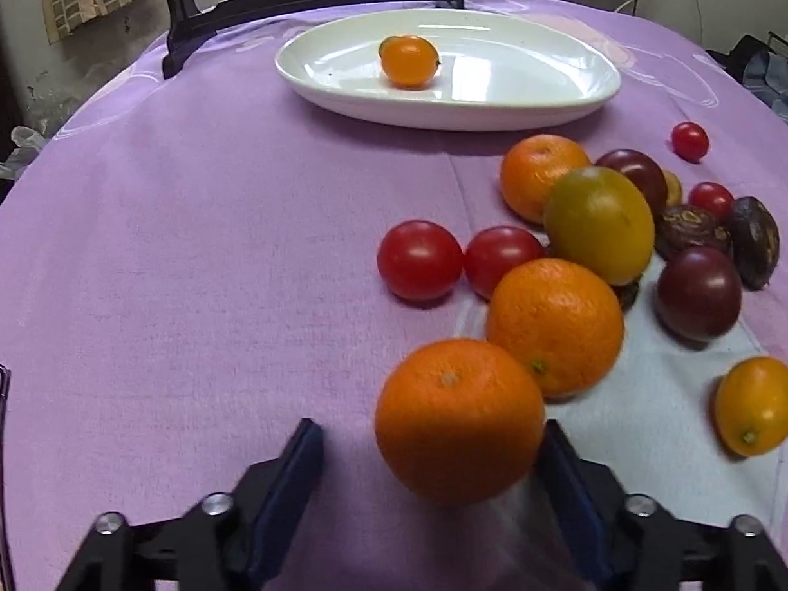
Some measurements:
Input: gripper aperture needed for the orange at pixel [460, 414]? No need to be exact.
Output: 4 cm or so.
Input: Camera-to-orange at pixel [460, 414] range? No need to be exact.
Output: Maybe 9 cm.
